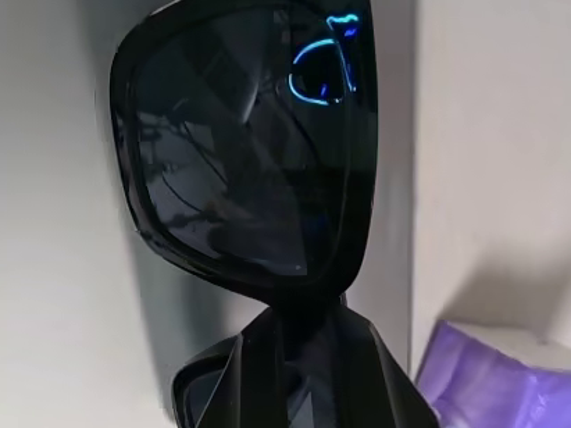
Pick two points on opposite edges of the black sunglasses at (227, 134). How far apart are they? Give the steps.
Actual size ≈ 5.7 cm
Edges: (113, 134), (377, 134)
Apparent size = 377 - 113 = 264 px
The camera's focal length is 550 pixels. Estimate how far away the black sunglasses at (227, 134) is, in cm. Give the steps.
Depth = focal length × actual size / apparent size = 550 × 5.7 / 264 = 11.9 cm
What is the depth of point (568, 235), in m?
0.290
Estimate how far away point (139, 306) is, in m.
0.191
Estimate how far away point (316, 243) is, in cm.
11.7
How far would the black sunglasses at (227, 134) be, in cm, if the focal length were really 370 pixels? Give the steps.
Depth = focal length × actual size / apparent size = 370 × 5.7 / 264 = 8.0 cm
